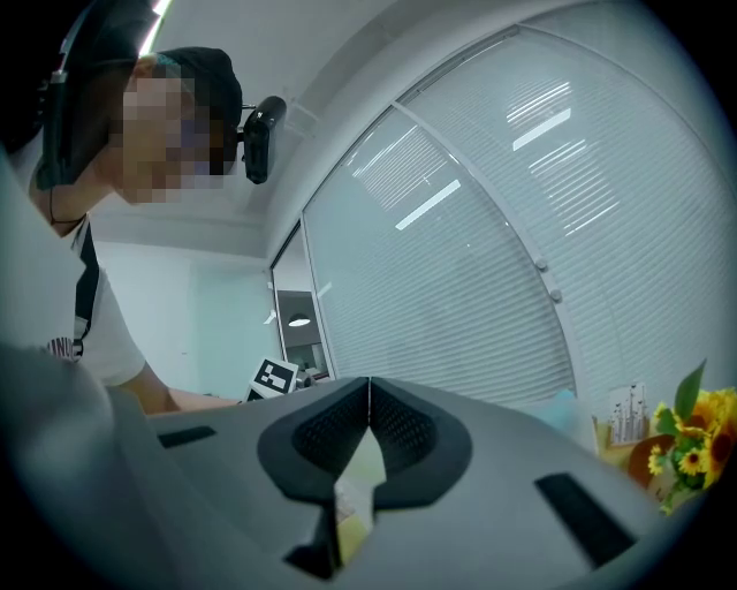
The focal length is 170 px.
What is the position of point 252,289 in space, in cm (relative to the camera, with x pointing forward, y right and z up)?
(145.5, -108.4, 1.7)

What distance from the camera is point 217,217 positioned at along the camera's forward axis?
4.749ft

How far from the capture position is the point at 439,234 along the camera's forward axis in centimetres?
55.6

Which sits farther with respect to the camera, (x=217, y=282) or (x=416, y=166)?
(x=217, y=282)

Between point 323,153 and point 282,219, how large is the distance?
2.234 feet

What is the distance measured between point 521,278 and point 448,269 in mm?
221

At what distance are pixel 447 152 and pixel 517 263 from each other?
47.6 centimetres

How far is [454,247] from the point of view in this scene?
20.59 inches

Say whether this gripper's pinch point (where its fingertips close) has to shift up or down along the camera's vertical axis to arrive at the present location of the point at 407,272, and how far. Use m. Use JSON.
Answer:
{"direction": "up", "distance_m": 0.124}

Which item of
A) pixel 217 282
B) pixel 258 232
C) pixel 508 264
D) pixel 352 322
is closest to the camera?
pixel 508 264

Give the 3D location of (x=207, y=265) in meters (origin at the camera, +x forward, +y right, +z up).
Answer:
(1.222, -1.439, 0.234)

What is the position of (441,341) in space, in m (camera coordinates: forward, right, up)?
(0.541, 0.243, -0.166)

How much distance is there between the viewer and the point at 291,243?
1464 millimetres

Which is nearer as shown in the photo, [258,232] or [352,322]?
[352,322]

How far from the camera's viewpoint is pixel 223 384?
1004 millimetres

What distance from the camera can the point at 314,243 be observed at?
105.8cm

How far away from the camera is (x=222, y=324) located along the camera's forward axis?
117.1 cm

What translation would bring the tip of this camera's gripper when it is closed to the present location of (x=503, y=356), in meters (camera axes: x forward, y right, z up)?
(0.307, 0.401, -0.136)

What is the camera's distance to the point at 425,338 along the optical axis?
58.0 cm

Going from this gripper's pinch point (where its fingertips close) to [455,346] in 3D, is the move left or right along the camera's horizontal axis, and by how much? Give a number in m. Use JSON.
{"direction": "right", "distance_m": 0.286}

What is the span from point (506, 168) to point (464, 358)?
0.626m

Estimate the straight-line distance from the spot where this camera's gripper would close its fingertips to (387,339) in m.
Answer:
0.599

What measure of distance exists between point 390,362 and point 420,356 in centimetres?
13.8

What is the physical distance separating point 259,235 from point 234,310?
932 mm

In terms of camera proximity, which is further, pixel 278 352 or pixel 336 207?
pixel 278 352

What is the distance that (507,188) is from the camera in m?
0.404

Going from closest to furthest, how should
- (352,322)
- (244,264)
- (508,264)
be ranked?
(508,264)
(352,322)
(244,264)
